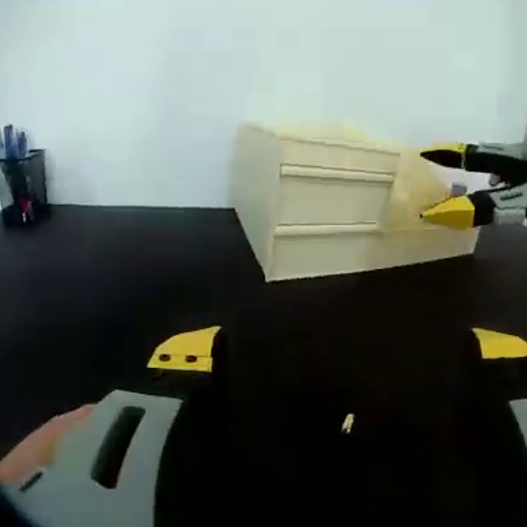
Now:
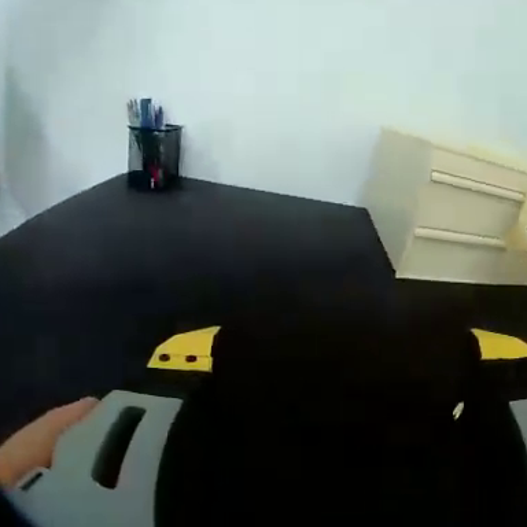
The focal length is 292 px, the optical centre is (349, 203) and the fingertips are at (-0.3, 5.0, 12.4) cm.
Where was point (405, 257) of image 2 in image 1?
[271, 259]
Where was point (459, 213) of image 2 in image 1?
[315, 204]
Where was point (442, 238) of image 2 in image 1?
[302, 233]
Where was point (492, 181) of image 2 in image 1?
[347, 166]
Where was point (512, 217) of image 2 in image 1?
[375, 199]
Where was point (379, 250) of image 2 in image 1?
[249, 254]
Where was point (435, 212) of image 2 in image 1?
[292, 208]
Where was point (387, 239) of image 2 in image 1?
[255, 242]
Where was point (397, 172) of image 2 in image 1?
[254, 169]
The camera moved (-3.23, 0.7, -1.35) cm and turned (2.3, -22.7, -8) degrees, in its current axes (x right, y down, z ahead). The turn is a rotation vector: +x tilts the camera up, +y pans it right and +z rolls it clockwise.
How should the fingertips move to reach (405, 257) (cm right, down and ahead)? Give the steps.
In image 1: (271, 259)
Lens distortion: too large to triangulate
Estimated depth ≈ 29.8 cm
Right of the camera ≈ 5.9 cm
Down from the camera ≈ 5.6 cm
From the fingertips = (right, down, depth) - fingertips = (5.9, 5.6, 29.8) - (-0.3, 5.0, 12.4) = (6.2, 0.6, 17.4) cm
Between the fingers? no
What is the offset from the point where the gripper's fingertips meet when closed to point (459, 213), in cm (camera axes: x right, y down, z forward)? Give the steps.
In image 1: (315, 204)
Lens distortion: too large to triangulate
Estimated depth ≈ 28.8 cm
Right of the camera ≈ 11.4 cm
Down from the camera ≈ 1.0 cm
From the fingertips = (right, down, depth) - fingertips = (11.4, 1.0, 28.8) - (-0.3, 5.0, 12.4) = (11.7, -4.0, 16.4) cm
Between the fingers? no
